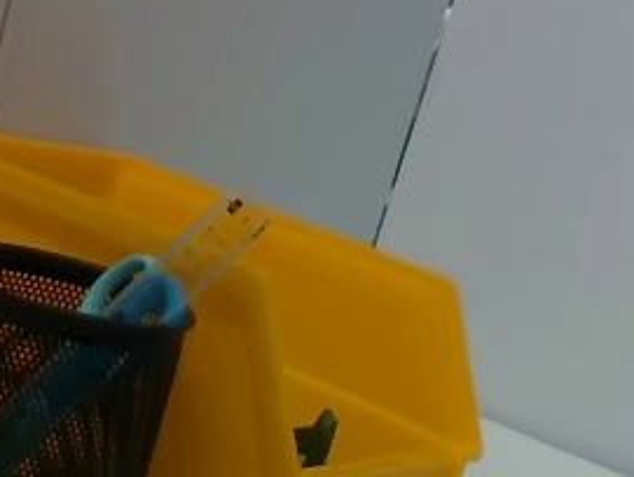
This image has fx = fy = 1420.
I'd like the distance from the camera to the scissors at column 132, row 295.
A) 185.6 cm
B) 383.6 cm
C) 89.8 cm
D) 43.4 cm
D
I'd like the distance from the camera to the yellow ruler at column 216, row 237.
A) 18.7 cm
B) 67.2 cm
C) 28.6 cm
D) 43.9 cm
D
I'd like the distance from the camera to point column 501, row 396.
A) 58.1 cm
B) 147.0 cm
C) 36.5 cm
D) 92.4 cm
D
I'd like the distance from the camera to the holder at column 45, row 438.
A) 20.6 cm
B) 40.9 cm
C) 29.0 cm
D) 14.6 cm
B
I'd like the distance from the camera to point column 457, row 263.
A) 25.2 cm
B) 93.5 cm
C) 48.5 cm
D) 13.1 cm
B
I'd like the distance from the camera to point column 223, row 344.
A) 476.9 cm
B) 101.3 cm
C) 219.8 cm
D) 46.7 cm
D
